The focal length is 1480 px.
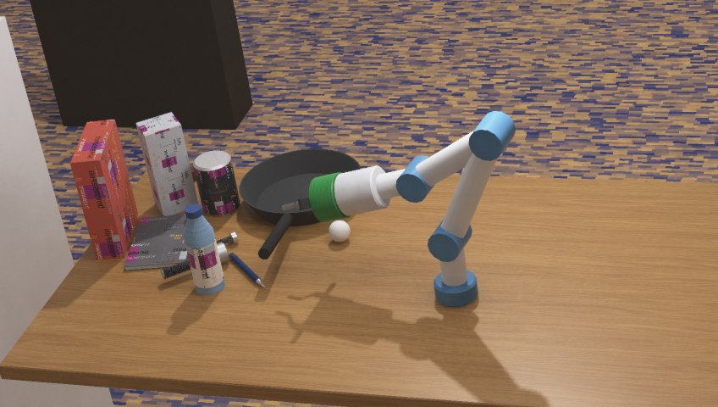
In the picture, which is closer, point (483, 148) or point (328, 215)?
point (483, 148)

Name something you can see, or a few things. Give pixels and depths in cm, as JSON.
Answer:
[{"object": "marker", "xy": [245, 269], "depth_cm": 267.1}, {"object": "can", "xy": [216, 183], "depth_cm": 282.0}]

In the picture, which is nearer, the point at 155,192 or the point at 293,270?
the point at 293,270

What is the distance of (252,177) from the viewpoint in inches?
114.46

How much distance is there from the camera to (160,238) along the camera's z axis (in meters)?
2.804

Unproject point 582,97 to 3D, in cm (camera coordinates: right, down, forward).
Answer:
(72.8, -34.4, 482.6)

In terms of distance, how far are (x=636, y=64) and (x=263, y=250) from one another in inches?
105.33

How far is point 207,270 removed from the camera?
2611mm

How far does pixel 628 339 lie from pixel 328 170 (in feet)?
2.645

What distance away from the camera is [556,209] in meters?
2.724

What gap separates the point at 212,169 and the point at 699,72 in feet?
8.266

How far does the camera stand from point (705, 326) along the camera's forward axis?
2.371 m

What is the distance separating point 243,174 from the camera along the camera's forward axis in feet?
9.821

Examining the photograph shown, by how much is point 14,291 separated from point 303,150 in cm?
67.6

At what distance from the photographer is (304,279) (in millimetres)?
2639

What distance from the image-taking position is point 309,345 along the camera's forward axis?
8.097 ft

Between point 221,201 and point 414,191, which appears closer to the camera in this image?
point 414,191

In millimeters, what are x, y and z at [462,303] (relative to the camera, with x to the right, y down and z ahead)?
(175, 170, 2498)
